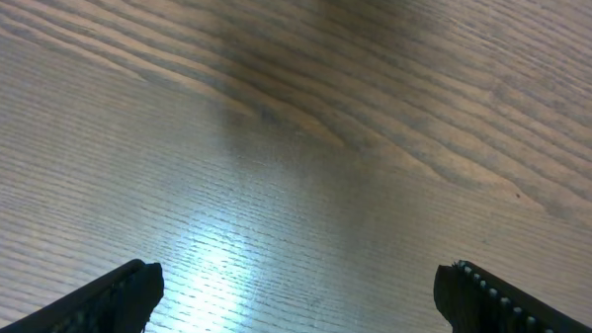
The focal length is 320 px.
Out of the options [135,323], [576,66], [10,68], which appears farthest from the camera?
[576,66]

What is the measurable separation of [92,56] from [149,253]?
13.1 cm

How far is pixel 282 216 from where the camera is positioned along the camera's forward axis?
219 millimetres

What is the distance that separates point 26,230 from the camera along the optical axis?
206 mm

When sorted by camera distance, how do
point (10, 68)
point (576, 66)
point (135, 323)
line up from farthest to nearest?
point (576, 66)
point (10, 68)
point (135, 323)

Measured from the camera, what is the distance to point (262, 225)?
21.8 centimetres

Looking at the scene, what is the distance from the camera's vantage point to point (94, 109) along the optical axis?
8.06 inches

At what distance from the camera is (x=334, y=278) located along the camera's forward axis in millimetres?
224

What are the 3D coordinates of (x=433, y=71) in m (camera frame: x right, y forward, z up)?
(0.095, 0.220, 0.066)

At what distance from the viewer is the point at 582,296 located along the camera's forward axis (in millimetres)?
240

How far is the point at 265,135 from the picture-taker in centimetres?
21.4

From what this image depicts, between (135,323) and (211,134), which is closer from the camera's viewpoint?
(135,323)

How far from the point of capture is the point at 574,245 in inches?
9.33

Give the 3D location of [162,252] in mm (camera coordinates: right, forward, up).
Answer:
(-89, 214, -57)

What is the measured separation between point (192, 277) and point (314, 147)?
12.0 cm

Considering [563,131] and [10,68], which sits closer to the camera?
[10,68]

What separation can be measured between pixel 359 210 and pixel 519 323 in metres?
0.15

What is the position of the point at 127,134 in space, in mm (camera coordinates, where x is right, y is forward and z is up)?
(-108, 207, 20)

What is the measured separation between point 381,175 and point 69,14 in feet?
0.74

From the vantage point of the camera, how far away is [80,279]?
0.21 m

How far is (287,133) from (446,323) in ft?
0.60

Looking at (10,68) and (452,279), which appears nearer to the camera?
(452,279)

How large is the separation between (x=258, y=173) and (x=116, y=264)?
0.365ft
